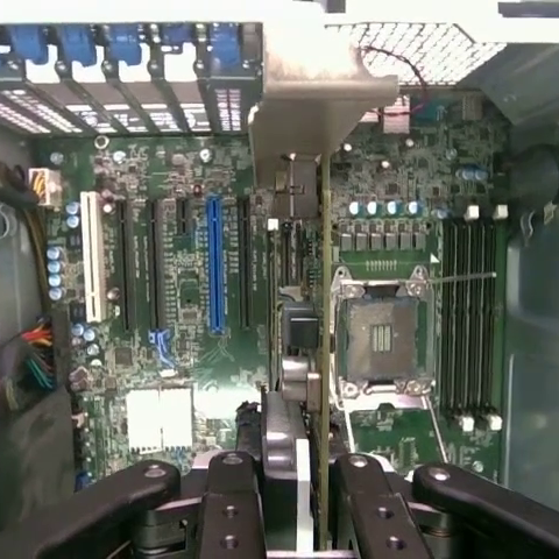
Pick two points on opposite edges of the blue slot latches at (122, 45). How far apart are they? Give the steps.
Real span ≈ 1.3 cm
Opposite edges: (107, 47), (138, 43)
Span in pixels = √((138 − 107)² + (47 − 43)²) = 31 px
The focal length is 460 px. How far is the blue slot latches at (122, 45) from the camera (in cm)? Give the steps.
Distance from the camera = focal length × real span ÷ span in pixels = 460 × 1.3 ÷ 31 = 19.3 cm
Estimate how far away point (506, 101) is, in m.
0.257
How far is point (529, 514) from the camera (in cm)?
8.5
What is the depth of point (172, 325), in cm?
32.0
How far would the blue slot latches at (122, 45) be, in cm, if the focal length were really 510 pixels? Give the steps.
Distance from the camera = focal length × real span ÷ span in pixels = 510 × 1.3 ÷ 31 = 21.4 cm
